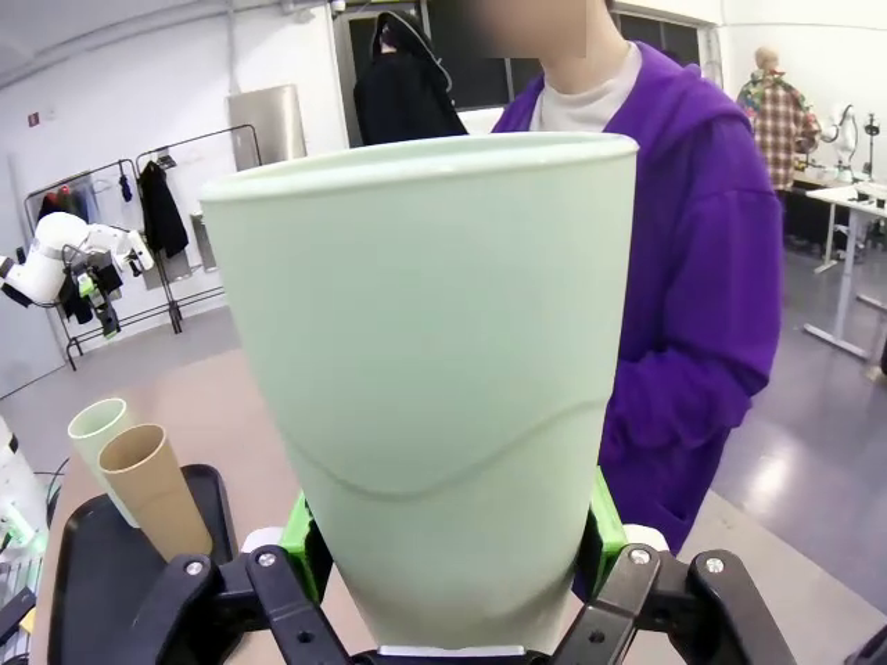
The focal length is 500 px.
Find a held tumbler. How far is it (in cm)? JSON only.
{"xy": [430, 360], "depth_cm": 6.7}
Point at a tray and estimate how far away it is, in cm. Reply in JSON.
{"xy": [69, 554], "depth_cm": 49.1}
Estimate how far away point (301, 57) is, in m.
3.57
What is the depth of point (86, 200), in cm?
303.2
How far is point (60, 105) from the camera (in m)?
2.68
